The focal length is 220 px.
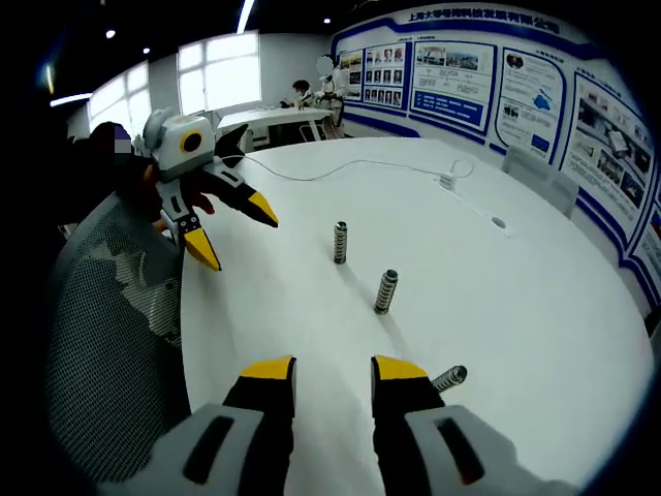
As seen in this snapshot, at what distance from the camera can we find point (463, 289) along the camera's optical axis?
0.820 ft

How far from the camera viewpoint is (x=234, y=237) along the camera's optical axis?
0.324 metres

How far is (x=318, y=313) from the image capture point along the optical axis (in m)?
0.228

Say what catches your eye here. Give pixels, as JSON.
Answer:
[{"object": "wall boards", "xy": [485, 84]}]

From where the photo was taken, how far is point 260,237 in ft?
1.062

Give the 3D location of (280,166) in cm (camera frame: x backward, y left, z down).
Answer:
(-55.9, 15.1, -24.5)

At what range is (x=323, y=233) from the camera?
333 millimetres

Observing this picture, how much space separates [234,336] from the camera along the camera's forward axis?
0.660 feet

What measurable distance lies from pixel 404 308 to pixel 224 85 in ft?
15.016

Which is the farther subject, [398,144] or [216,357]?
[398,144]

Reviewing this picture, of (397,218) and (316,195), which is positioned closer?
(397,218)

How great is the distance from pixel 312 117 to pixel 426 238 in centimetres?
209.9

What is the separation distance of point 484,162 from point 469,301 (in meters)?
0.899

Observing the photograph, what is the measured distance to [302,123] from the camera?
2054 mm

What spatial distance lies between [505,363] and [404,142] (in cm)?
93.3

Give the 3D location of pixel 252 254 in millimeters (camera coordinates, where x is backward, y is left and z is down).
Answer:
(-294, 116, -1)

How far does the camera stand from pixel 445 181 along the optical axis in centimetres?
46.4

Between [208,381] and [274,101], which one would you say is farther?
[274,101]
